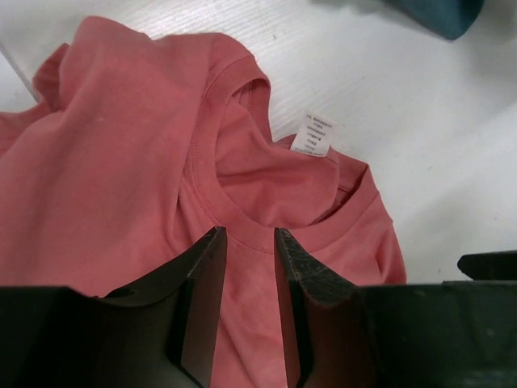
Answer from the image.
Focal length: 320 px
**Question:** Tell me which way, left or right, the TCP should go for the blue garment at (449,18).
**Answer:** right

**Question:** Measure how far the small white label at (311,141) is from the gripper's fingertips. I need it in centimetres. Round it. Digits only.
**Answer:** 10

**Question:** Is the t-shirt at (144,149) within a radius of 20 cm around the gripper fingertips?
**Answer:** yes

